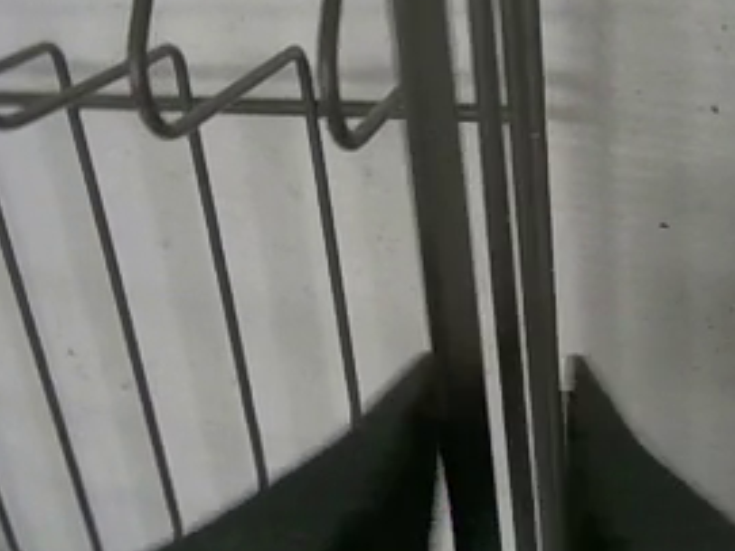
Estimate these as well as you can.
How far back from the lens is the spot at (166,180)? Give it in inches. 10.7 in.
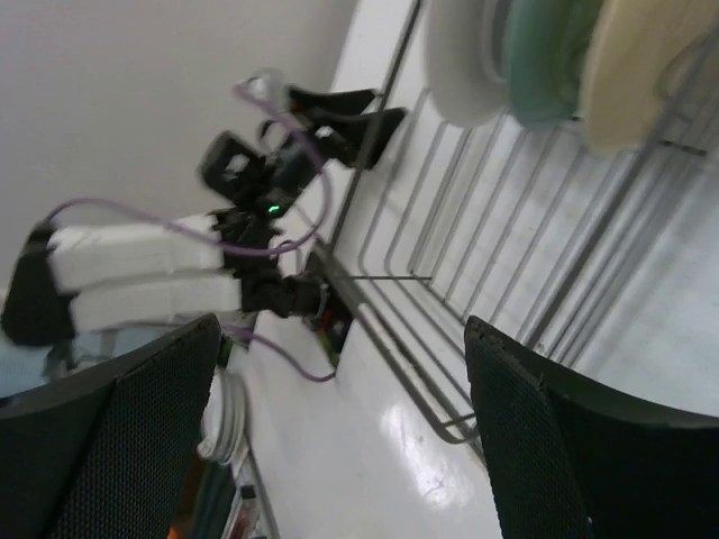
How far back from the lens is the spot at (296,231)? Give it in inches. 31.8 in.
